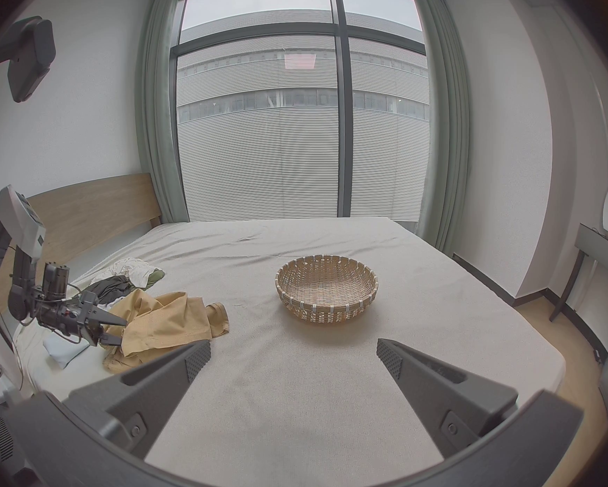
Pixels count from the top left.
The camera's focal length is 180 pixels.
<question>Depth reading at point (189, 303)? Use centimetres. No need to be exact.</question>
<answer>37</answer>
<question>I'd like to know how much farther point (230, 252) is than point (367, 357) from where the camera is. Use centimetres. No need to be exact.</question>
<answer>48</answer>
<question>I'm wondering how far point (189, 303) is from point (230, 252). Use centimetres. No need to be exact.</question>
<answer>45</answer>
